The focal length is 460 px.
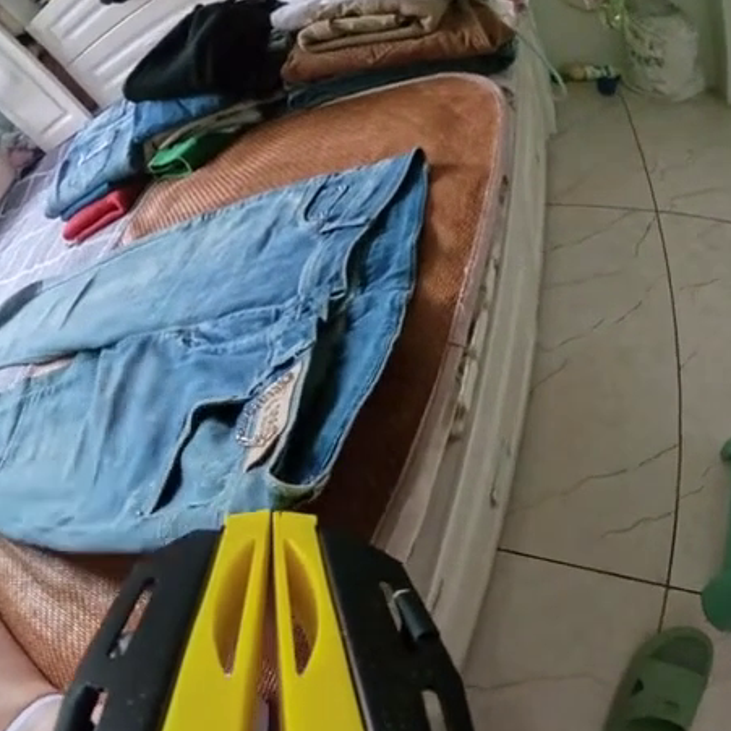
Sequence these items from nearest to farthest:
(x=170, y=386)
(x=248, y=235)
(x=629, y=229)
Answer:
(x=170, y=386)
(x=248, y=235)
(x=629, y=229)

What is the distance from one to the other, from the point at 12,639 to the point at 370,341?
0.453 meters

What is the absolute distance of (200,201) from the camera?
73.1 centimetres

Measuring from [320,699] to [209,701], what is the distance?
0.018m

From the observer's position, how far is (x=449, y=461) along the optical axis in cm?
34.7

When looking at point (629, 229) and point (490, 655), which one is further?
point (629, 229)

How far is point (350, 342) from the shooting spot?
15.08 inches

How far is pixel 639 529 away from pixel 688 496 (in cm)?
11.2

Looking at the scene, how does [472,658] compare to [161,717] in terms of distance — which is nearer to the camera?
[161,717]

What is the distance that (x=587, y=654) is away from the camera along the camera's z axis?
0.571m

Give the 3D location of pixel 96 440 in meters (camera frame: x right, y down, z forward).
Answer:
(-0.299, 0.067, 0.452)

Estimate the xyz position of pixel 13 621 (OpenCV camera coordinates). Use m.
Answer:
(-0.365, 0.238, 0.325)

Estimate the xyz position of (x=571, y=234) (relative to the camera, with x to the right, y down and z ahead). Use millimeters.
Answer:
(502, -346, 1103)

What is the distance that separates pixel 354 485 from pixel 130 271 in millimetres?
564

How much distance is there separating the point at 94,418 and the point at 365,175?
1.422 ft

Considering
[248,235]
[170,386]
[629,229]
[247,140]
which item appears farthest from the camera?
[629,229]

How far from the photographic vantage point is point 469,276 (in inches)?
15.94

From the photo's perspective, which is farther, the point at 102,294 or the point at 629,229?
the point at 629,229

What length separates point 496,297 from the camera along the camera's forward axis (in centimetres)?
44.0

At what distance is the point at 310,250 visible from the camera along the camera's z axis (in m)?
0.501

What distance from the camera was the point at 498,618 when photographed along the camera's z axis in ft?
2.115

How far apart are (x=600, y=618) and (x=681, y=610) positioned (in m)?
0.141

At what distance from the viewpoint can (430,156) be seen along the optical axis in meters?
0.551
